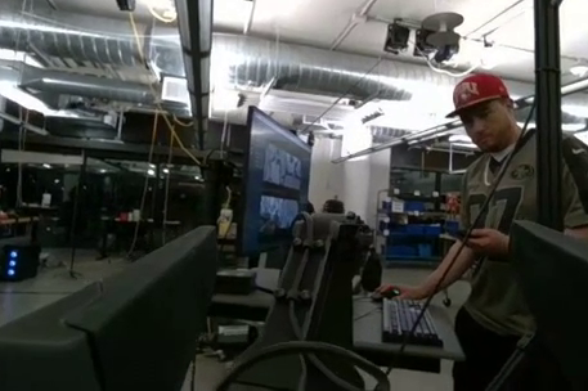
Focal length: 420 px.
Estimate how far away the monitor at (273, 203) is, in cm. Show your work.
Actual size ≈ 41.0 cm
Opposite edges: (269, 249), (280, 125)
Size in pixels = √((280 − 269)² + (249 − 125)²) = 124 px
Depth = focal length × actual size ÷ size in pixels = 420 × 41.0 ÷ 124 = 138.9 cm
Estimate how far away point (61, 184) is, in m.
5.731
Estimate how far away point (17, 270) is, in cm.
520.9
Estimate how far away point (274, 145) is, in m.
1.357
